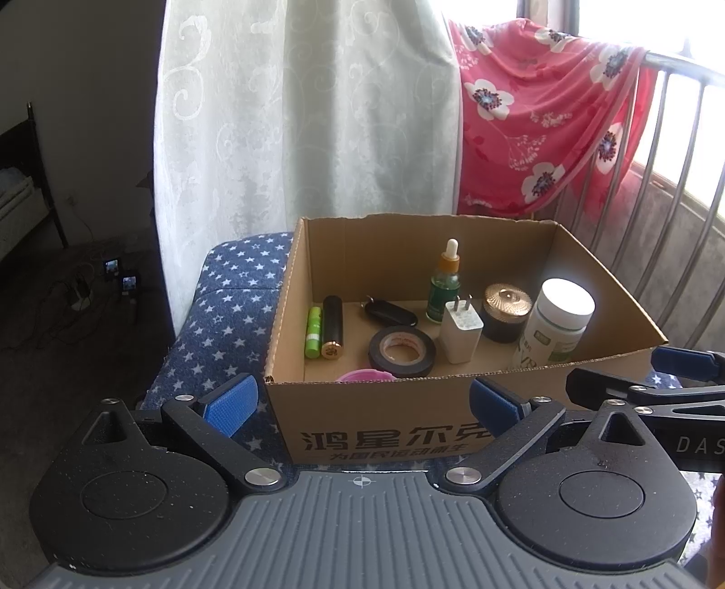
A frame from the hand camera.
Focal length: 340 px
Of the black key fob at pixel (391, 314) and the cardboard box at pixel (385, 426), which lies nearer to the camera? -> Going with the cardboard box.
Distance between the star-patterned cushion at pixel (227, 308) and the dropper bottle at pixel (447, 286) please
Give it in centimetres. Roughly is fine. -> Looks like 26 cm.
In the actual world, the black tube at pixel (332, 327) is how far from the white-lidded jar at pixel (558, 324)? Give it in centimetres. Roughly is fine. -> I get 21 cm.
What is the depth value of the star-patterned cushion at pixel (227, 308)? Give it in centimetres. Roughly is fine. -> That's 39 cm.
